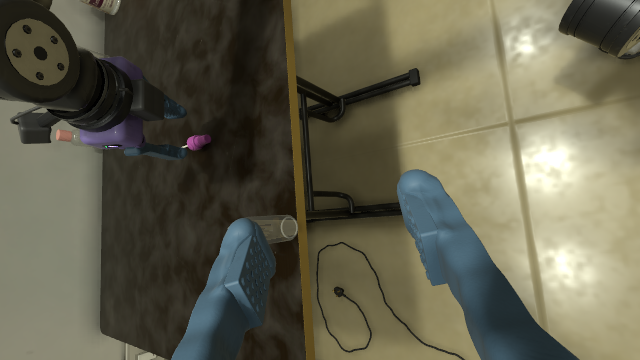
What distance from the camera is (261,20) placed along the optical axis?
0.42m

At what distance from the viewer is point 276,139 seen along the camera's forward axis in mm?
392

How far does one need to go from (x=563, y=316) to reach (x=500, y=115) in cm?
56.7

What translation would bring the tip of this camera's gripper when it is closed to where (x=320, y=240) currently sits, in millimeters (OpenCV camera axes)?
(-4, 230, 1119)

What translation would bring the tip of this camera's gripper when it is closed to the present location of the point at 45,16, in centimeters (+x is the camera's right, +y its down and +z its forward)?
(-19.3, -13.1, 7.3)

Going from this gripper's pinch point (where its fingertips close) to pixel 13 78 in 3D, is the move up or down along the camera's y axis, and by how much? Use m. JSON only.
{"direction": "up", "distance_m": 0.084}

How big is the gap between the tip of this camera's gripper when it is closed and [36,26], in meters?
0.24

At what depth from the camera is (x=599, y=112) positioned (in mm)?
773

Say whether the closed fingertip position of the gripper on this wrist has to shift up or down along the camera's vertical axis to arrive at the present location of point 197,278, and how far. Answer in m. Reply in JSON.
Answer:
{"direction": "down", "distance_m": 0.134}

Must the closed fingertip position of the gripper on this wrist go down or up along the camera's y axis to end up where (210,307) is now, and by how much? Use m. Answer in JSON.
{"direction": "down", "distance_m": 0.020}

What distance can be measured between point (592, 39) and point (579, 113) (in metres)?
0.32

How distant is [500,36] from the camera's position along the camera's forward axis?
0.91 metres

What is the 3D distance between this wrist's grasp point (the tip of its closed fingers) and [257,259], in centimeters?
3.5

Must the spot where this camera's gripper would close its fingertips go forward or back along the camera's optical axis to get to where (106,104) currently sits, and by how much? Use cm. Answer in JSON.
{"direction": "forward", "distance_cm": 13.6}

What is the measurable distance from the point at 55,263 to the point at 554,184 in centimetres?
120.9

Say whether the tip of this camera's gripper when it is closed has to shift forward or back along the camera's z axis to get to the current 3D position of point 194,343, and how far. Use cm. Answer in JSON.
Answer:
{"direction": "back", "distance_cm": 5.0}

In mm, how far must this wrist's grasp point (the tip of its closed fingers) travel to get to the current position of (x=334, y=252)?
1110

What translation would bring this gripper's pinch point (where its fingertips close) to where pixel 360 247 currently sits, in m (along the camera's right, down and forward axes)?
(0.147, 0.235, 1.010)

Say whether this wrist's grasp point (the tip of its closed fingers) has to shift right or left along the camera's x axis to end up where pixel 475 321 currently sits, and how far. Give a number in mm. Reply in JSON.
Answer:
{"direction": "right", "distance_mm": 29}

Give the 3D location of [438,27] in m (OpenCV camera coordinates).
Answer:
(0.399, -0.514, 1.023)
